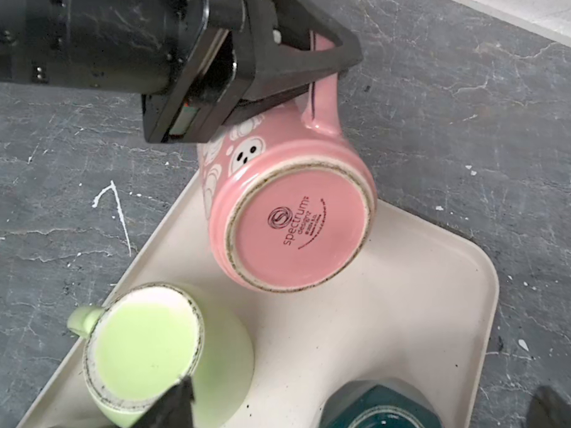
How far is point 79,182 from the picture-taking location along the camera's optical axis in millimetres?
401

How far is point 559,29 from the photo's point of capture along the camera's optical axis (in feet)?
1.49

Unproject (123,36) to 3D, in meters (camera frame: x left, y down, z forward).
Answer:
(0.054, -0.058, 0.154)

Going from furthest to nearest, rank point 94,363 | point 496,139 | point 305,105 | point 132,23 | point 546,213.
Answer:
point 496,139
point 546,213
point 94,363
point 305,105
point 132,23

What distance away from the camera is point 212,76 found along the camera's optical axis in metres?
0.17

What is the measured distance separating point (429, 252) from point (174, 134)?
0.23 m

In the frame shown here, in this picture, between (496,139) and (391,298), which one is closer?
(391,298)

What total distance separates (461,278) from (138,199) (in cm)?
27.9

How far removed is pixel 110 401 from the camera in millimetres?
230

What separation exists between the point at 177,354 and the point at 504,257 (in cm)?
26.6

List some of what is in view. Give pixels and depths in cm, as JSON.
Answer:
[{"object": "tipped pink mug", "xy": [292, 206], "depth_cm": 19.6}]

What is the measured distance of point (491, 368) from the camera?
31.4 cm

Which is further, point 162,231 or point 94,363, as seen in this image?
point 162,231

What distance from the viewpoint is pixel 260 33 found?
16.8cm

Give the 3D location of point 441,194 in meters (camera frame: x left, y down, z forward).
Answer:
(-0.145, -0.017, 0.372)

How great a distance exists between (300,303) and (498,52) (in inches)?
13.38

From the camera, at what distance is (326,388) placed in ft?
1.05

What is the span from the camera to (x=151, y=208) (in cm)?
38.8
